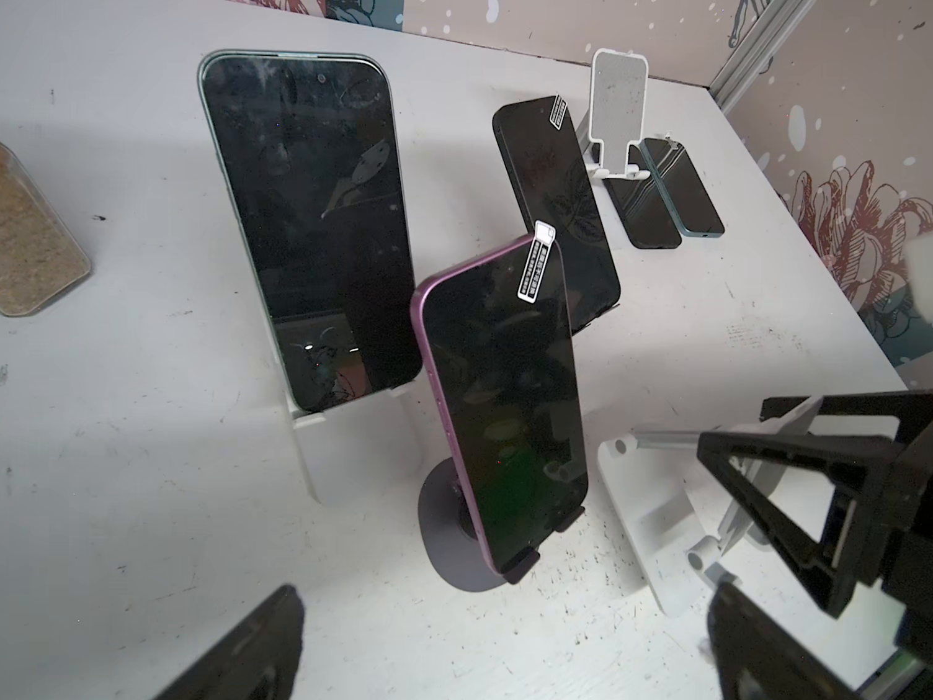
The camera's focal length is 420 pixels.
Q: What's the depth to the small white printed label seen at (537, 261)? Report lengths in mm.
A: Approx. 171 mm.
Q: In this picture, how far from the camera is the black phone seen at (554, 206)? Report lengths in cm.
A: Approx. 29.1 cm.
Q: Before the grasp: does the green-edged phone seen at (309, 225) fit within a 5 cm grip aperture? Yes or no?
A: No.
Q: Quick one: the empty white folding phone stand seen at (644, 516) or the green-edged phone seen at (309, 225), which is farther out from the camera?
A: The empty white folding phone stand.
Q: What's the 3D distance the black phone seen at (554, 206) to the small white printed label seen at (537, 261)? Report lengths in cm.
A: Approx. 13.6 cm.
